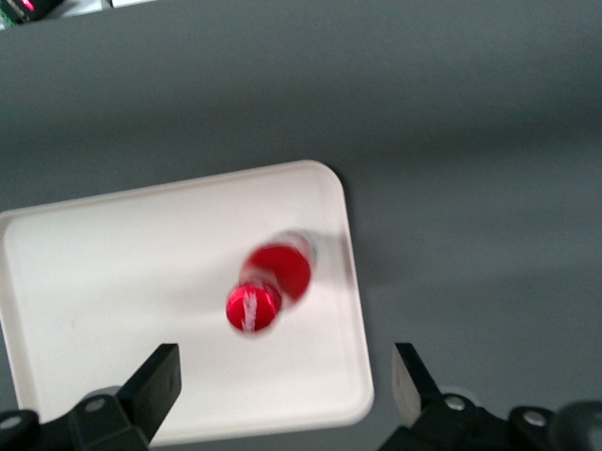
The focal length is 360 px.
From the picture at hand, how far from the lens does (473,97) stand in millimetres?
346

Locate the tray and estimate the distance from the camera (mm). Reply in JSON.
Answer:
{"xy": [113, 272], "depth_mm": 377}

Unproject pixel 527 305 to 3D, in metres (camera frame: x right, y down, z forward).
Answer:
(0.221, 0.080, 0.357)

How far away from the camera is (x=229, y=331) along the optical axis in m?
0.374

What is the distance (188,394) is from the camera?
0.382 meters

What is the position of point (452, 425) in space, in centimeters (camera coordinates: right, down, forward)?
(3.5, 4.8, 8.6)

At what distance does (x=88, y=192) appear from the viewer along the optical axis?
1.219 feet

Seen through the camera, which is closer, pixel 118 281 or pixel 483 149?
pixel 483 149

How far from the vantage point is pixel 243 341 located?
374 millimetres

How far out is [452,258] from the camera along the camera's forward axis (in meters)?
0.358

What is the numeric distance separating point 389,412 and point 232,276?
0.215m

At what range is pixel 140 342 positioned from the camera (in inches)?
14.97

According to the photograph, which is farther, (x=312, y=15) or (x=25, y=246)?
(x=25, y=246)

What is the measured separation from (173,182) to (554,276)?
39.0cm

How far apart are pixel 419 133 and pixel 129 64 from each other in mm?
297

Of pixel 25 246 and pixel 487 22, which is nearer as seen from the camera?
pixel 487 22

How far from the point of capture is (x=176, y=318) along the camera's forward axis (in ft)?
1.234

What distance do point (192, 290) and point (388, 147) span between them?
245 mm
